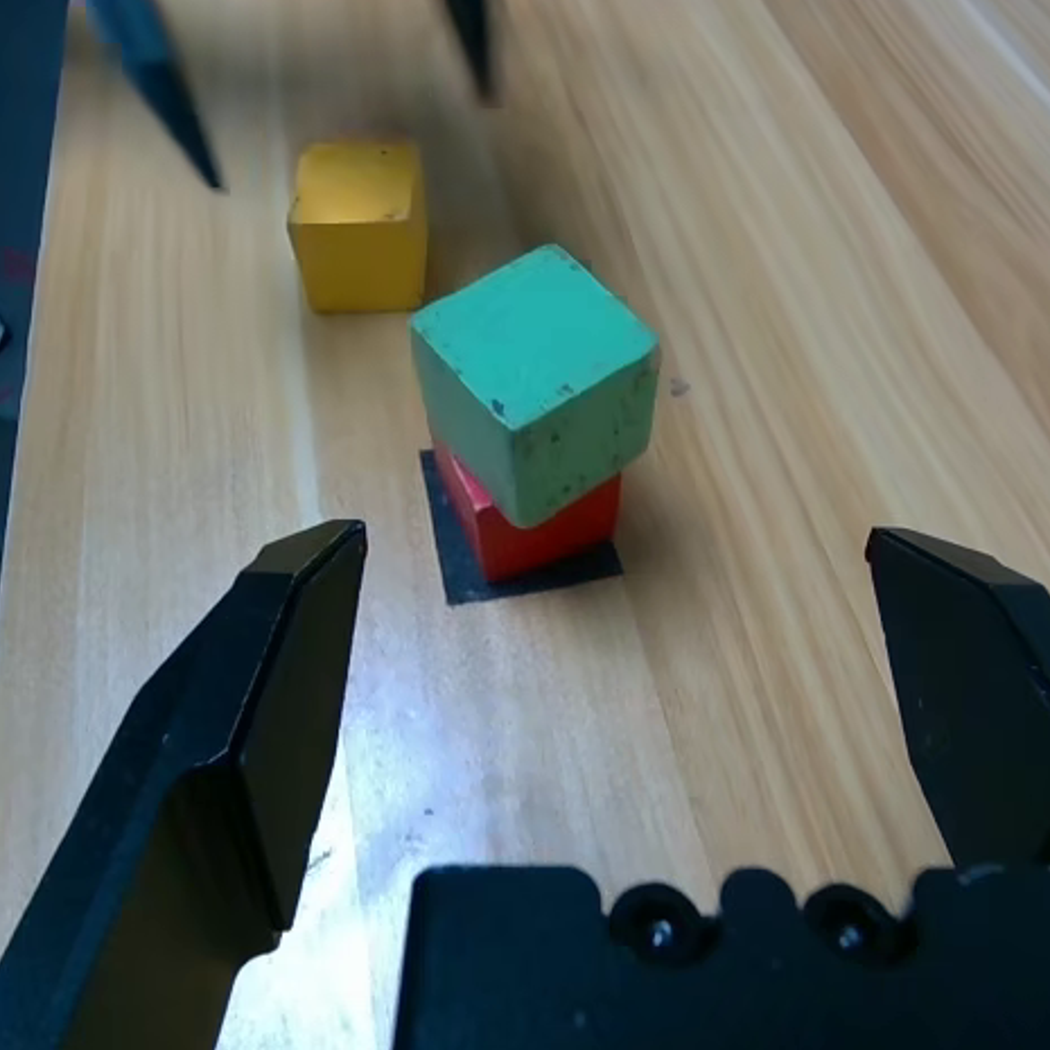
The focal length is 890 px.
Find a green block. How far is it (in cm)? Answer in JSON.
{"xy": [538, 364], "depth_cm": 19.0}
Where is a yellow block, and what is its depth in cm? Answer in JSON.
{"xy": [357, 213], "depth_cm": 28.4}
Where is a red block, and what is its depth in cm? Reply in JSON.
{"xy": [506, 552], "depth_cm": 24.1}
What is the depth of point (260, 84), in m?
0.387
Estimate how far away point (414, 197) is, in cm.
29.2
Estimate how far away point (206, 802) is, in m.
0.080
